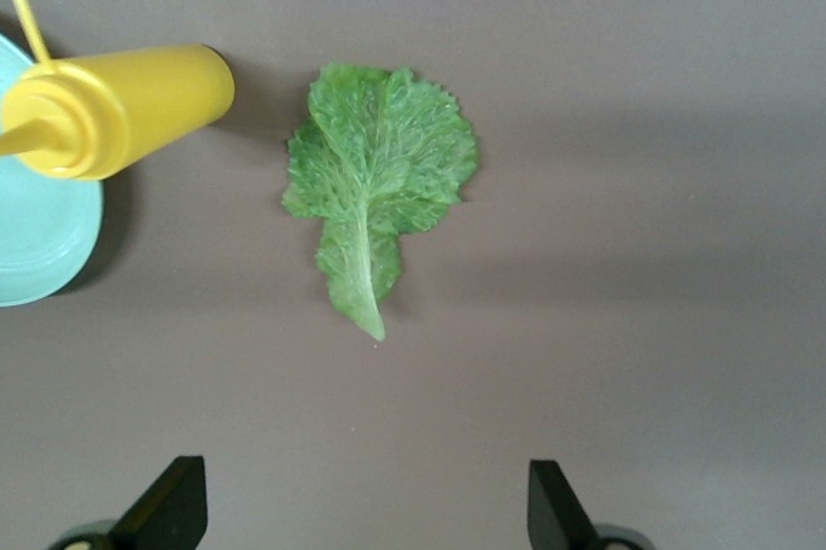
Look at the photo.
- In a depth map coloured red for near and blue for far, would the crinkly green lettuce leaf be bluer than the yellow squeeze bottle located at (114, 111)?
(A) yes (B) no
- A
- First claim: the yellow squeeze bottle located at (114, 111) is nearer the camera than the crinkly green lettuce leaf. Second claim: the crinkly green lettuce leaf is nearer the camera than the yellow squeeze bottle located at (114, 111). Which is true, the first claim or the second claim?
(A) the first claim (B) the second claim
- A
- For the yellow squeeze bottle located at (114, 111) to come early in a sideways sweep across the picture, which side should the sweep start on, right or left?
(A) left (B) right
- A
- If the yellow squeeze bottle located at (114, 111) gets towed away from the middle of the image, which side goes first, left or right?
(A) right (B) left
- B
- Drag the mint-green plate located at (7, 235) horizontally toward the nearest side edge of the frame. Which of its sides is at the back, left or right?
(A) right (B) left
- A
